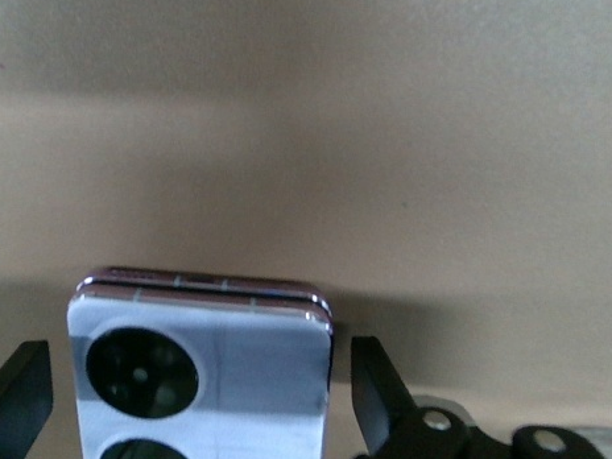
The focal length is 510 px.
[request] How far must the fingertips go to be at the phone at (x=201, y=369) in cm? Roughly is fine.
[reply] ~3 cm
